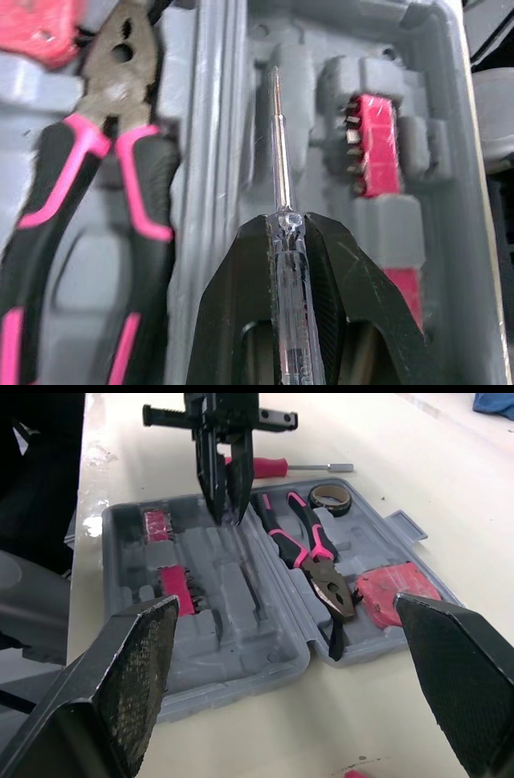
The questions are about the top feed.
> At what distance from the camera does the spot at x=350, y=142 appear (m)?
approximately 0.138 meters
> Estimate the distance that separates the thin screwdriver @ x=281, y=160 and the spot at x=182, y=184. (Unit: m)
approximately 0.037 meters
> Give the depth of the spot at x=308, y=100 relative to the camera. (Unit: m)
approximately 0.136 meters
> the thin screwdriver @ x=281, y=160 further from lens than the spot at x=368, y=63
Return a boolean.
false
